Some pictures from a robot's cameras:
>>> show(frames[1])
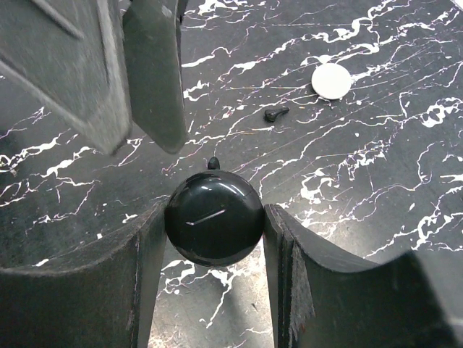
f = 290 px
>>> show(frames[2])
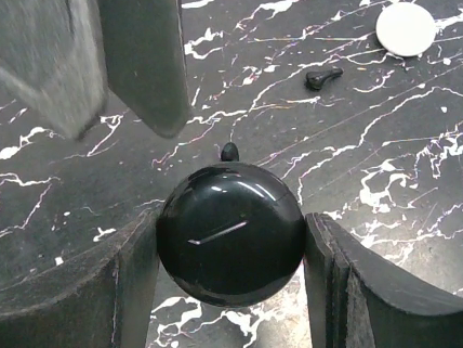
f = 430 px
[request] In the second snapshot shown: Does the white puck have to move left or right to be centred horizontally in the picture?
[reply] left
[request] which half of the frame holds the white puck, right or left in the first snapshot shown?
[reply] right
